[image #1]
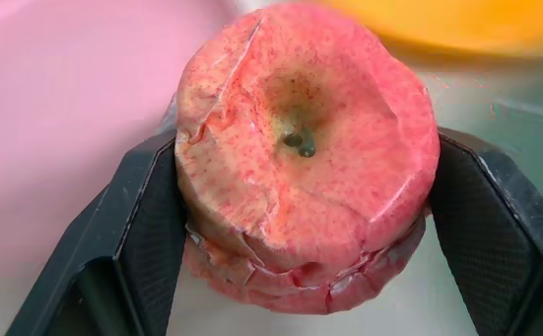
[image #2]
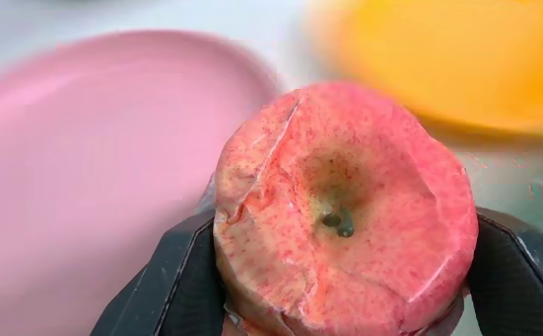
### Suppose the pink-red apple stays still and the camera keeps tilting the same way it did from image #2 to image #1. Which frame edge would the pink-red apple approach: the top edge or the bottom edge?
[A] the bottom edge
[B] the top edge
B

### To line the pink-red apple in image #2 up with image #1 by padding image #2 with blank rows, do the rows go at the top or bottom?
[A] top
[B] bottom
B

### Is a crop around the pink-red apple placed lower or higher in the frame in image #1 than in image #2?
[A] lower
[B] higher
B

